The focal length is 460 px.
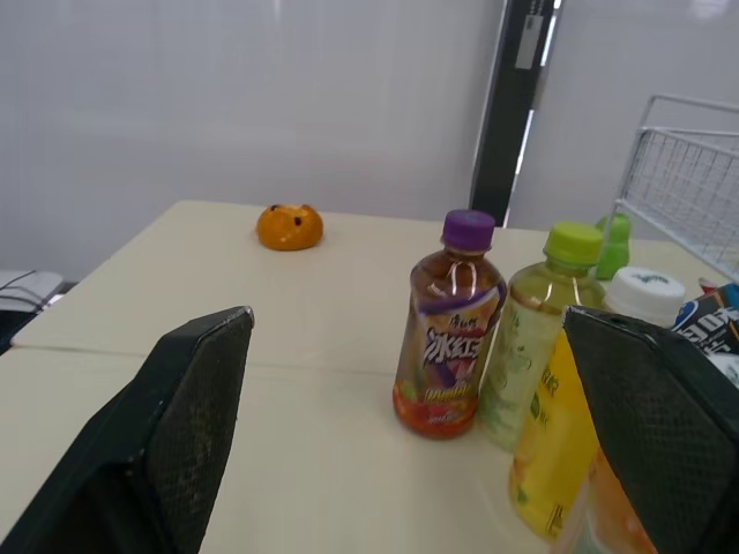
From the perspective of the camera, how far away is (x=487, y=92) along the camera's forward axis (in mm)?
731

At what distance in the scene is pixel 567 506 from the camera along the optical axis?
240mm

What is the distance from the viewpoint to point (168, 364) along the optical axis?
69 mm

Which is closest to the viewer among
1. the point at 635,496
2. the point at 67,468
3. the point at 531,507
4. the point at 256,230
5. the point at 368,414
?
the point at 67,468

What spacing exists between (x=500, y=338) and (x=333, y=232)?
397mm

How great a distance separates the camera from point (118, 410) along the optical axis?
61mm

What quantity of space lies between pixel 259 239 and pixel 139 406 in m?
0.56

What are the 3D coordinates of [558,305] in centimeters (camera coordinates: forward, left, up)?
(26.1, -10.8, -1.5)

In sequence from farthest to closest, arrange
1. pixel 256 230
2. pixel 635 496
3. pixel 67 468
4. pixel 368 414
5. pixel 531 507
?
pixel 256 230 → pixel 368 414 → pixel 531 507 → pixel 635 496 → pixel 67 468

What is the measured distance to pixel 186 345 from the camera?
7.3cm

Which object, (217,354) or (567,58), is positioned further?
(567,58)

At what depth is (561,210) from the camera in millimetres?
805

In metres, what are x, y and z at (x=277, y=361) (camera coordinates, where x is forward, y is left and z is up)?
(0.386, 0.079, -0.070)

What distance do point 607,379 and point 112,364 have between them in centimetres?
38.3

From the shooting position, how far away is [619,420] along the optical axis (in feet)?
0.27

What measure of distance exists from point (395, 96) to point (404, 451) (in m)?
0.59

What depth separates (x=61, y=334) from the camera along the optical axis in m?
0.39

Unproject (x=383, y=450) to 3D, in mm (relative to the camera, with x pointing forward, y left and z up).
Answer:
(317, -9, -119)

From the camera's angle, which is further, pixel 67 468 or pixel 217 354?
pixel 217 354

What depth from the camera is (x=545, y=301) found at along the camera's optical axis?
10.41 inches

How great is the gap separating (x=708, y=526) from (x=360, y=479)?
25.7cm

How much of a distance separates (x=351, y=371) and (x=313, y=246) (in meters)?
0.26

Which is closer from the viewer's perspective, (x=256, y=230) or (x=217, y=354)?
(x=217, y=354)
